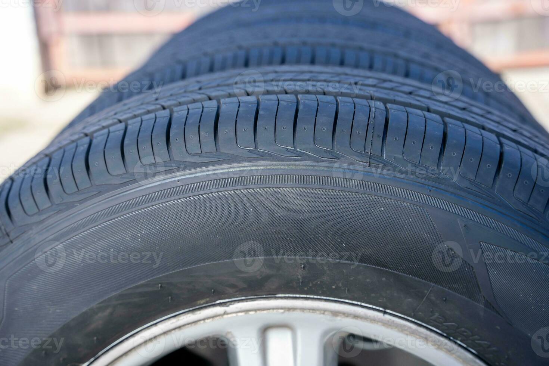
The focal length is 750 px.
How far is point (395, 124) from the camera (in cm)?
48.2
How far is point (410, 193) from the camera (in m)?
0.460
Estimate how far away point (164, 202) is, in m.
0.471
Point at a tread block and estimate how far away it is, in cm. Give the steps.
Location: (308, 126)
Edge pixels: (304, 95), (312, 154)
Apparent size = sqrt((312 - 304)**2 + (154 - 95)**2) = 60 px
Real size ~ 3.8 cm
Depth = focal length * real size / apparent size = 750 * 3.8 / 60 = 47.5 cm
